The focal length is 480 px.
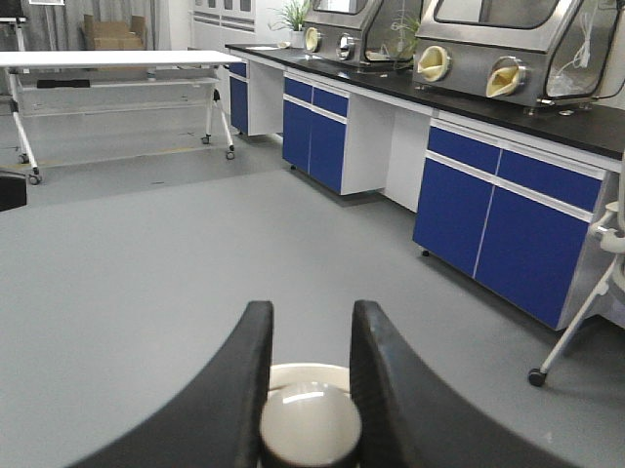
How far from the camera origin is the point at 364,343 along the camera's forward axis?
0.104 m

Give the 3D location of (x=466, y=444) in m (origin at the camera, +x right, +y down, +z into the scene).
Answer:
(0.022, 0.032, 0.068)

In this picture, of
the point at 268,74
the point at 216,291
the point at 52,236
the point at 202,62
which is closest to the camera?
the point at 216,291

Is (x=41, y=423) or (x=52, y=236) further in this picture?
(x=52, y=236)

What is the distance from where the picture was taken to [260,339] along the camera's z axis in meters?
0.101

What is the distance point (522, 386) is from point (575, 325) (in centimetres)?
26.0

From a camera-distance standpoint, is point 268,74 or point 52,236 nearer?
point 52,236

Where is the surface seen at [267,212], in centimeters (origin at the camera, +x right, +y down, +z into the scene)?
(-24.4, -3.5, 281.4)

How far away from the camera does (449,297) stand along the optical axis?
80.88 inches

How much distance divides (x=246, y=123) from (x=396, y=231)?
73.13 inches

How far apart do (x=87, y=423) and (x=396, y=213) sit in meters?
1.967

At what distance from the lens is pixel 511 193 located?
5.958 feet

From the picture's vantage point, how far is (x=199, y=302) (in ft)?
6.387

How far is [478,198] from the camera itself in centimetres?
196.0

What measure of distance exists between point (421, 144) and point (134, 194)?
1.736 metres

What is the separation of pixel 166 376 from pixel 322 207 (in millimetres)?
1557

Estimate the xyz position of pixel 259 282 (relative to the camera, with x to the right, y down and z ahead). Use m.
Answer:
(-0.217, 0.280, 2.112)

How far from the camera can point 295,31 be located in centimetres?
389.2

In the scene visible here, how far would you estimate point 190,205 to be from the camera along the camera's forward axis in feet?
9.386

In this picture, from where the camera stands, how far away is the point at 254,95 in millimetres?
3850

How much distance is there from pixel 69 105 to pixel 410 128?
2121 millimetres

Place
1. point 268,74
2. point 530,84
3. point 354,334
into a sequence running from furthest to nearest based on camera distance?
point 268,74
point 530,84
point 354,334

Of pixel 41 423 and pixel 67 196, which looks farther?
pixel 67 196
